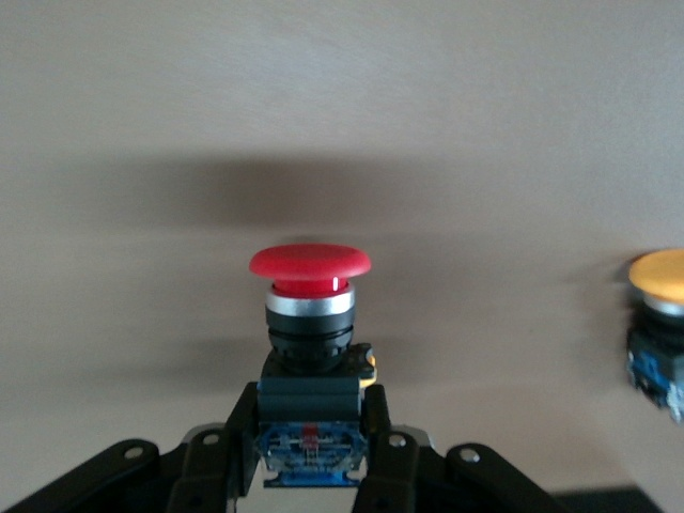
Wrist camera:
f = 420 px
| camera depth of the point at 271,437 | 14 centimeters |
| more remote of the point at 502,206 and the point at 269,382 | the point at 502,206 |
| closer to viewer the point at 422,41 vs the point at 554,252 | the point at 422,41 |
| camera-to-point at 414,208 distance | 18 centimeters |
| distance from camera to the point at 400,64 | 17 centimeters |
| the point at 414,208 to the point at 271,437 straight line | 11 centimeters |
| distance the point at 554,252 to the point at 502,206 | 4 centimeters |
